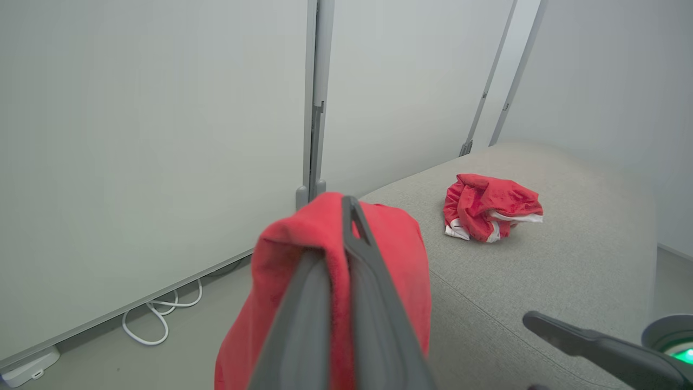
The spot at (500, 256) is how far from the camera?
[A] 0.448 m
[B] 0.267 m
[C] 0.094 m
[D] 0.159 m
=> [A]
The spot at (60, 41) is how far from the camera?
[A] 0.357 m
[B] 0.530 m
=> [A]
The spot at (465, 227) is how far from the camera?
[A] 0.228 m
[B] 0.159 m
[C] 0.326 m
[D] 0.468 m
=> [D]
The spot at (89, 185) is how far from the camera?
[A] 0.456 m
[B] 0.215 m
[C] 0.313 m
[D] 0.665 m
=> [A]
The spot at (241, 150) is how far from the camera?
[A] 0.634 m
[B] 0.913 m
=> [A]
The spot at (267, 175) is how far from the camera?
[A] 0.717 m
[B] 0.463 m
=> [A]
